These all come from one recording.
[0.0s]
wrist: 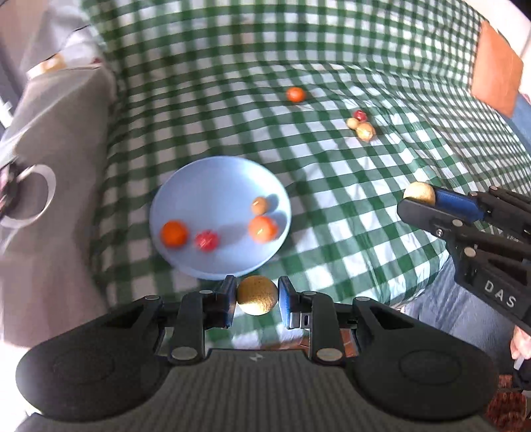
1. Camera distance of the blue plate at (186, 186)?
About 0.360 metres.
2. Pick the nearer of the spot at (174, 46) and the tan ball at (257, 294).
The tan ball at (257, 294), I think.
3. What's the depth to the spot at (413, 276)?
It's roughly 0.327 metres from the lens.
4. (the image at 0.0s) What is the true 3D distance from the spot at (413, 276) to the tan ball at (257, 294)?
About 0.315 metres apart.
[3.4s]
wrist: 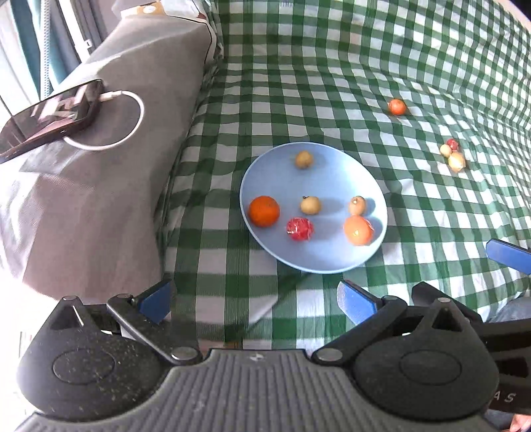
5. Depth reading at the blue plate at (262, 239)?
Approximately 0.274 metres.
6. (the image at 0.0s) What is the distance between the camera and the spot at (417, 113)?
Close to 0.503 metres.
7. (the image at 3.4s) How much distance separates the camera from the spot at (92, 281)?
Close to 0.165 metres.
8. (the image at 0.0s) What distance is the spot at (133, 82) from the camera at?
Maybe 0.482 metres.
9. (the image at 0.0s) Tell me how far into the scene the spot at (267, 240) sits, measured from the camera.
Approximately 0.319 metres.
